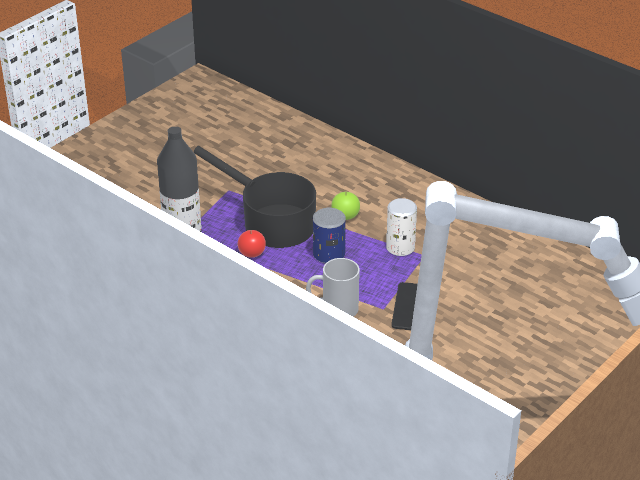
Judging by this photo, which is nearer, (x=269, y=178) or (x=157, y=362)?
(x=157, y=362)

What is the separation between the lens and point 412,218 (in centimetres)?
319.5

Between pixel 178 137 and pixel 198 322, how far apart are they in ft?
2.36

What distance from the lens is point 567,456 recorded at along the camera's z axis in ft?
7.57

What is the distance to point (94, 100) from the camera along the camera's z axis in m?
5.39

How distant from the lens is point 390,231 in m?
3.22

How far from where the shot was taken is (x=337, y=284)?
3.02 meters

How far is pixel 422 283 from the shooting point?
2.67 m

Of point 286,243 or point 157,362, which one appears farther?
point 286,243

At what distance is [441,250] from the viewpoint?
2.62 m

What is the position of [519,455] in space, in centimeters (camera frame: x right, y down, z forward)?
(30.3, 32.7, 216.0)

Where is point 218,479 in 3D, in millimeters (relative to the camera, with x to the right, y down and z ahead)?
(-194, 459, 2725)

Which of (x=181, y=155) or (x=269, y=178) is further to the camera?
(x=269, y=178)

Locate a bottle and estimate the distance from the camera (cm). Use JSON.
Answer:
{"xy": [179, 180], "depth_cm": 313.8}

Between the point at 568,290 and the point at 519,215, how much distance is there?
2.061ft

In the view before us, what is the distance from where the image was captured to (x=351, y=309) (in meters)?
3.08

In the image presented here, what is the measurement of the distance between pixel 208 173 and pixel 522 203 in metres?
0.77

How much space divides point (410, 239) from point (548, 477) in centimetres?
104.0
